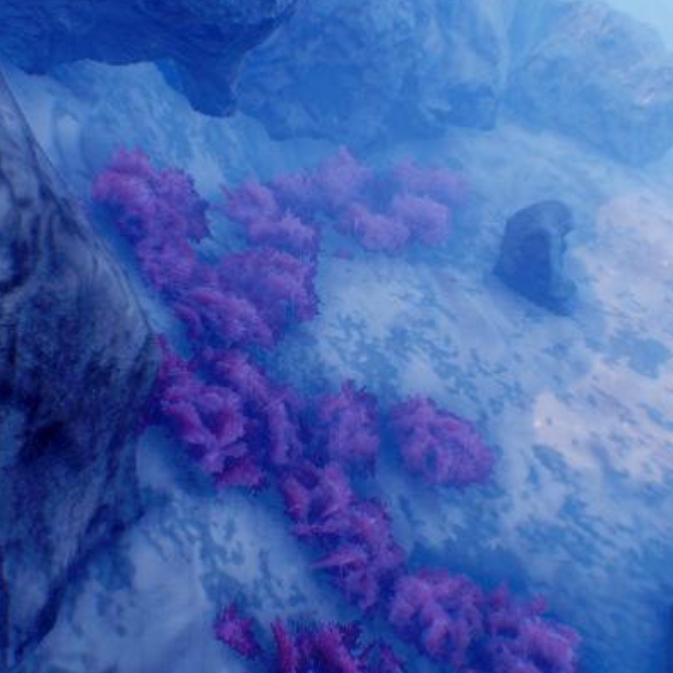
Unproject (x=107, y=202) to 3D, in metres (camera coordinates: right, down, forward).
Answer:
(-2.93, -1.71, 6.78)

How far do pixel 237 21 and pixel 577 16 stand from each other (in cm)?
1313

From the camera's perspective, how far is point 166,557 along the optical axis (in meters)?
4.75

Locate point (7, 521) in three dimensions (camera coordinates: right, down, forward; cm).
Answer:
(-196, 109, 320)

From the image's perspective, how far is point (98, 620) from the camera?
153 inches

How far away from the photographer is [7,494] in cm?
310

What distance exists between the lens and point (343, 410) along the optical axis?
780 cm

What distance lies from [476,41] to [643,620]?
12.5 meters

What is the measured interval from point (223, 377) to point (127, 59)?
474cm

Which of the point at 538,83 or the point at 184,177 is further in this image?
the point at 538,83

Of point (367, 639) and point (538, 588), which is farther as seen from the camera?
point (538, 588)

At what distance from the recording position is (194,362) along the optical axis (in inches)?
245

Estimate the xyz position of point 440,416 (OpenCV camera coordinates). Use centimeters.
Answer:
(151, 116, 817)

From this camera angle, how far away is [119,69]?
877 cm

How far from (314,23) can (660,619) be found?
10.9 m

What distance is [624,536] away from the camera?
7.88 m

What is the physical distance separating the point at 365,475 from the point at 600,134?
480 inches

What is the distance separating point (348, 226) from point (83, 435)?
7982 mm

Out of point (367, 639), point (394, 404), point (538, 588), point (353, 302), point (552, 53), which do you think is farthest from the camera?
point (552, 53)

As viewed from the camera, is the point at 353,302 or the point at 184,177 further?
the point at 353,302

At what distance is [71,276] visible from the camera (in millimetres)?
2760

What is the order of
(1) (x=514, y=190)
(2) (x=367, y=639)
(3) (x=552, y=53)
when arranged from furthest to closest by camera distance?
(3) (x=552, y=53), (1) (x=514, y=190), (2) (x=367, y=639)

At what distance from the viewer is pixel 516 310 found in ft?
34.6
